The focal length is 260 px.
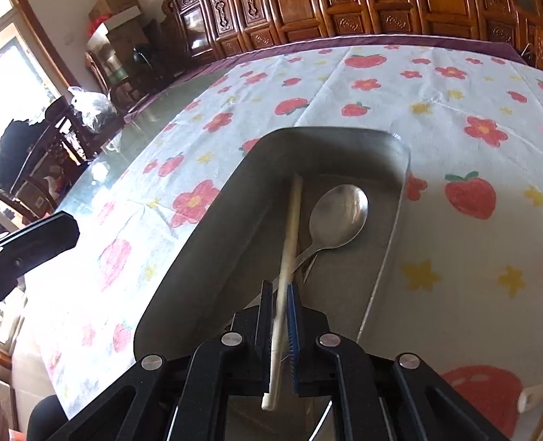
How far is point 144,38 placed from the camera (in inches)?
53.64

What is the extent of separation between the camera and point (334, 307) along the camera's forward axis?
155 mm

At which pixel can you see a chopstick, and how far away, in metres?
(288, 262), 0.184 metres

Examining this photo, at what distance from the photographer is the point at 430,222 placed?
16.5 cm

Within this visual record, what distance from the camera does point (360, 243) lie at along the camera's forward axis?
0.580 ft

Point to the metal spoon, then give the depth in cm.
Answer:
(337, 211), 18.2 cm

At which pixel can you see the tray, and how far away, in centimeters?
(212, 237), 18.1 centimeters

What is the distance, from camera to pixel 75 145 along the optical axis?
4.068 feet

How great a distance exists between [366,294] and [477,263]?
3.34 inches

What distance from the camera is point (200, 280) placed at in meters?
0.175

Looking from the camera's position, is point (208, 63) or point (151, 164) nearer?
point (151, 164)

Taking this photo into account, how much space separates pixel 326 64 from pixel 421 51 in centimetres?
19.6

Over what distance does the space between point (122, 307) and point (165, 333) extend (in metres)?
0.114

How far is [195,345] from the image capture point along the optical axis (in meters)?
0.172

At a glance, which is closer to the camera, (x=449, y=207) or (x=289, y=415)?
(x=289, y=415)

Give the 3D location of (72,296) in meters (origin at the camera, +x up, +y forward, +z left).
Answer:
(-0.107, 0.274, 0.289)

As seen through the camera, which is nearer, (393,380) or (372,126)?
(393,380)

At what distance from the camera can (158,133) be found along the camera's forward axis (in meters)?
0.501

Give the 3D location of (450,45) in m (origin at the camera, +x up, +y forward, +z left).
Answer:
(0.633, 0.577, -0.627)

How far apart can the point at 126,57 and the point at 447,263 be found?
6.586 feet
